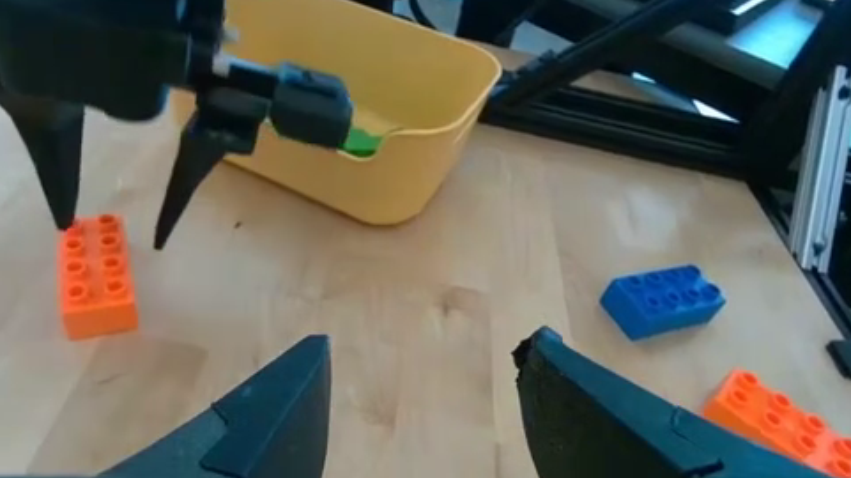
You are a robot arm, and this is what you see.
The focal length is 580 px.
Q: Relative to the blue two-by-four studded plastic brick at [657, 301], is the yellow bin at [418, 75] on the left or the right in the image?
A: left
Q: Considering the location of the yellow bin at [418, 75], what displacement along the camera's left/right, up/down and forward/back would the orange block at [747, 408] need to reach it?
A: 0.151 metres left / 0.210 metres up / 0.137 metres forward
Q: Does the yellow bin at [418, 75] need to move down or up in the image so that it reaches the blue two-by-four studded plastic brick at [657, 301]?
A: down
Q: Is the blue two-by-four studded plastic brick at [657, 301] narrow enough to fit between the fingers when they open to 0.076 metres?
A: yes
